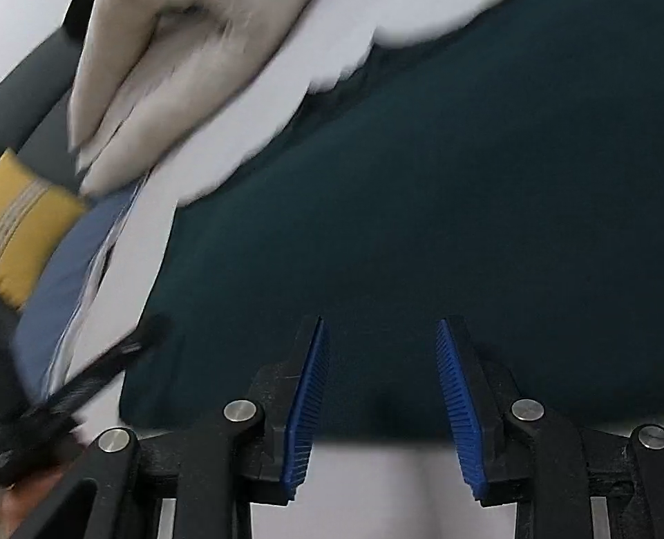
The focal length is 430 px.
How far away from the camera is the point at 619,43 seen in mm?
155

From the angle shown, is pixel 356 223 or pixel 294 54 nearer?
pixel 356 223

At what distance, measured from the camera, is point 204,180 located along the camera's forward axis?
57.8 centimetres

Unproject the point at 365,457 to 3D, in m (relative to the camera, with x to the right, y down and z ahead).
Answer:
(0.013, 0.084, 0.176)

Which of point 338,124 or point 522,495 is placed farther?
point 338,124

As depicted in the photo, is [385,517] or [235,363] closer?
[385,517]

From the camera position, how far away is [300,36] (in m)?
0.62

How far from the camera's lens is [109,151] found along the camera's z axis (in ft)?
3.25

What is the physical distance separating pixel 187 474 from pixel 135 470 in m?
0.01

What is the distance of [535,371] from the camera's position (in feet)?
0.44

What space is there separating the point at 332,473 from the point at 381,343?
0.07 m

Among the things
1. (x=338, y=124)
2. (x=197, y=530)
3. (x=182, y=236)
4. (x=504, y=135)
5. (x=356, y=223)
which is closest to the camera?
(x=197, y=530)

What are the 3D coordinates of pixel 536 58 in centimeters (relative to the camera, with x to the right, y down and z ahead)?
(11.1, -11.5, 19.4)

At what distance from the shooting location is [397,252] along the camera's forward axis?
0.21 meters

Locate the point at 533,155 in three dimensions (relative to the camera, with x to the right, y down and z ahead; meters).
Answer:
(0.089, -0.050, 0.171)

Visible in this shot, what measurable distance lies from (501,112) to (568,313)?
4.51 inches

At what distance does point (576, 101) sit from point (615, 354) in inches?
4.65

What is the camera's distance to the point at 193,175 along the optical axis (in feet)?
2.09

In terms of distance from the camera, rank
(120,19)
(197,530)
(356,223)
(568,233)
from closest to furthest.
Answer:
(197,530)
(568,233)
(356,223)
(120,19)

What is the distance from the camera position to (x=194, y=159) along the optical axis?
0.69 metres

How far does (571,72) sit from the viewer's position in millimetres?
172

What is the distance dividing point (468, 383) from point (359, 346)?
4.63 inches

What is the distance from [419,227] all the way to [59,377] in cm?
87.9
